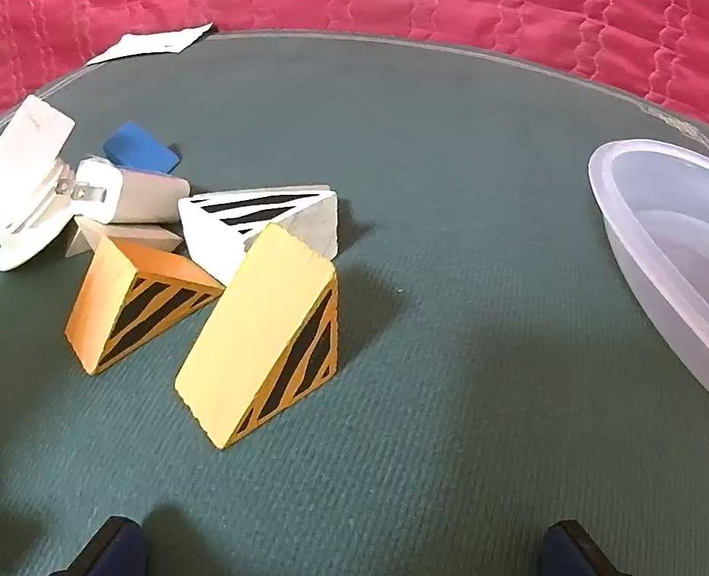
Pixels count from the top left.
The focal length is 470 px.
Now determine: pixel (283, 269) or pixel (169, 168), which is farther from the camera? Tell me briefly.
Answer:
Pixel (169, 168) lies farther out.
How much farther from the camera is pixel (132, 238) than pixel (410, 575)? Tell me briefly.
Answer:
2.7 inches farther.
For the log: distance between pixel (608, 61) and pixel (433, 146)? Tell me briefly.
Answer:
~15.0 inches
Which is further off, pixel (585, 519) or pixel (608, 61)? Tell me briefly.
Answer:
Pixel (608, 61) is further.
